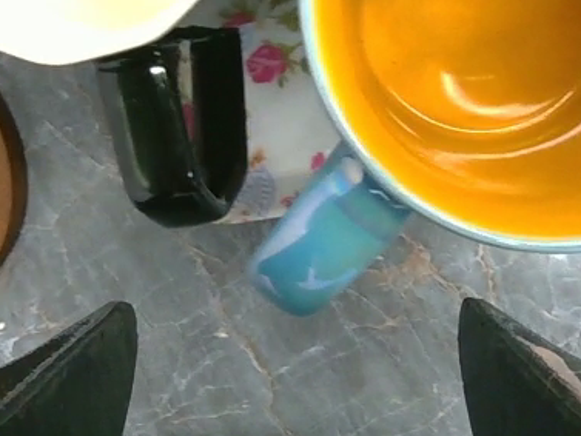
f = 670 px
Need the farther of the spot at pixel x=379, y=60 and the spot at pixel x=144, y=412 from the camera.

Farther: the spot at pixel x=144, y=412

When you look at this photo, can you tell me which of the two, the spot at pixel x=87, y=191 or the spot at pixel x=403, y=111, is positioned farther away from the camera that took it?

The spot at pixel x=87, y=191 is the farther one.

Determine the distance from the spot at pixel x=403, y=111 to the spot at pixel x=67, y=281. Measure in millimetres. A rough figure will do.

Around 141 millimeters, point to point.

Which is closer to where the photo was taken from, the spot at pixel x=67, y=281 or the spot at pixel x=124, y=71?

The nearer one is the spot at pixel x=124, y=71.

